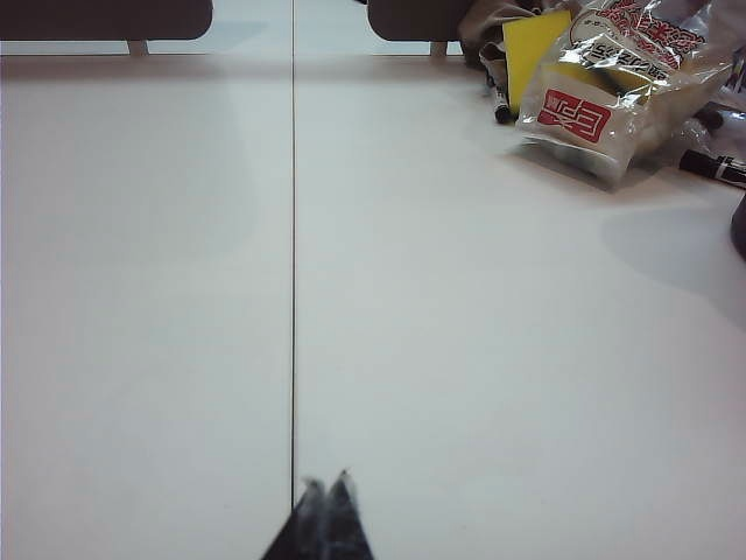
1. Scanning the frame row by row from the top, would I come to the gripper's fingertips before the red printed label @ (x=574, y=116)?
No.
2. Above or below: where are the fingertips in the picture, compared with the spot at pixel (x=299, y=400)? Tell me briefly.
In the picture, the fingertips are below the spot at pixel (x=299, y=400).
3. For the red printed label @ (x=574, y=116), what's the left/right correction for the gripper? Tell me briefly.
Probably 16 centimetres to the right.
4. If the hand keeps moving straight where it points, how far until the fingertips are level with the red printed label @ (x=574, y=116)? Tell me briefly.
39 centimetres from the fingertips.
